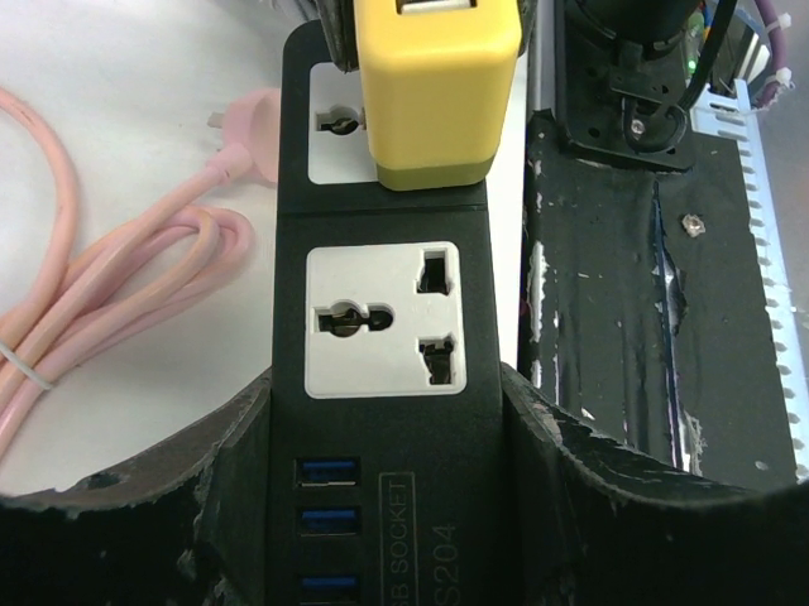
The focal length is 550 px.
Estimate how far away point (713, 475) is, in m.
0.212
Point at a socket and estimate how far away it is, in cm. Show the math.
Location: (386, 346)
Edges: (307, 324), (462, 317)
Apparent size = sqrt((462 - 307)^2 + (324 - 317)^2) = 155 px
Physical size ≈ 3.3 cm
Distance from the camera = focal length * physical size / apparent size = 550 * 3.3 / 155 = 11.7 cm
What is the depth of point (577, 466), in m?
0.079
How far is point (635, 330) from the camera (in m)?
0.235
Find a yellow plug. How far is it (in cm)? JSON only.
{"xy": [437, 44], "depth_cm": 8.2}
